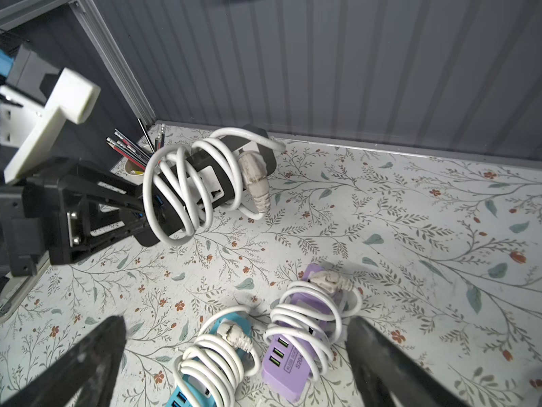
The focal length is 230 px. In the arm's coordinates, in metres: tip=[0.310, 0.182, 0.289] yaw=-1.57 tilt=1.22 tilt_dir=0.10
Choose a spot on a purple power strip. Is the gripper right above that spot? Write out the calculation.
Purple power strip: at (286, 369)
Spot straight below the gripper: (284, 387)
Gap right in the picture ≈ 0.003 m
Gap up in the picture ≈ 0.015 m
Picture right, in the arm's axes = (cos(yaw), sin(yaw)) = (cos(-1.57), sin(-1.57)) = (0.001, -1.000)
Picture up, in the arm's axes = (-sin(yaw), cos(yaw)) = (1.000, 0.001)
Move = gap right * picture right + gap up * picture up = 0.003 * (0.001, -1.000) + 0.015 * (1.000, 0.001) = (0.015, -0.003) m
New position = tip + move = (0.310, 0.182) + (0.015, -0.003) = (0.325, 0.179) m
Distance to move = sqrt(0.015^2 + (-0.003)^2) = 0.015 m
Lined up (within 0.02 m)? 0.015 < 0.02, so yes
